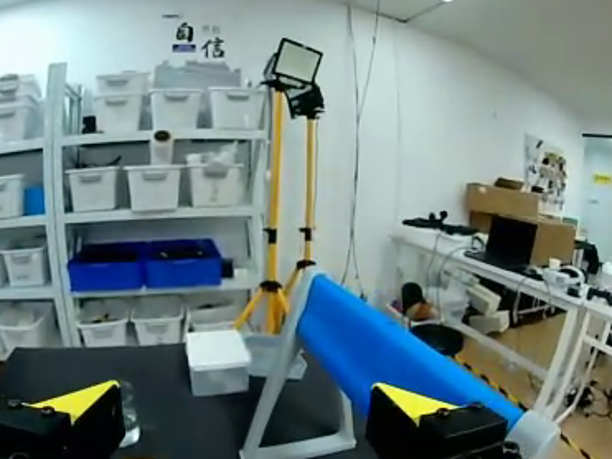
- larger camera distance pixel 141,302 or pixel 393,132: pixel 393,132
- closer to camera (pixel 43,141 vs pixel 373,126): pixel 43,141
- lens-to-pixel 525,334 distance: 255 cm
